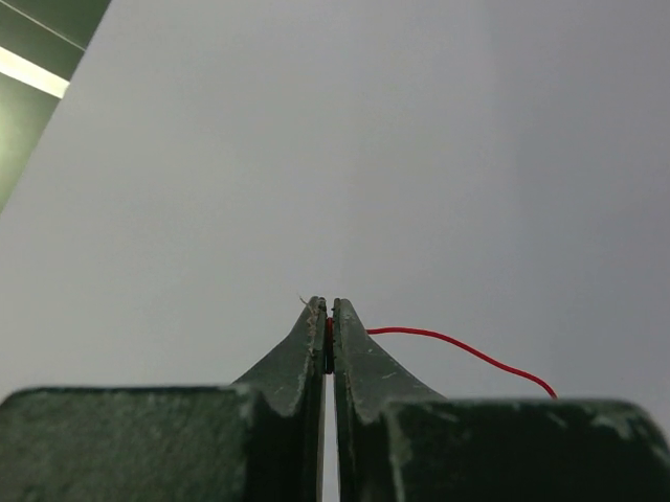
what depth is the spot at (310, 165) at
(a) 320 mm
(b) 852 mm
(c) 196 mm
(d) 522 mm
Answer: d
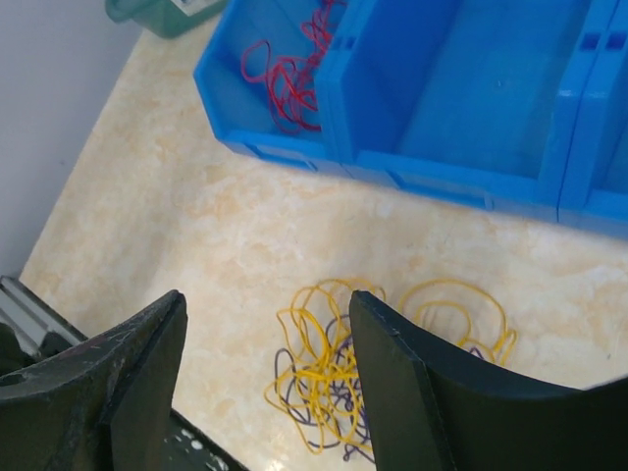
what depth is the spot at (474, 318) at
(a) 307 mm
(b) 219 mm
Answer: a
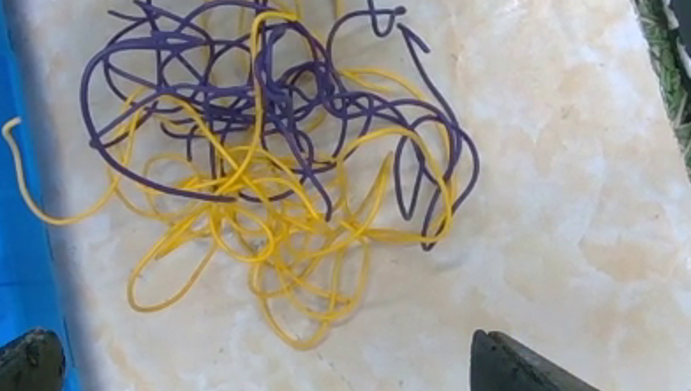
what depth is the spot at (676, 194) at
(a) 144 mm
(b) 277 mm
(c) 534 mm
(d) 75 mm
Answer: b
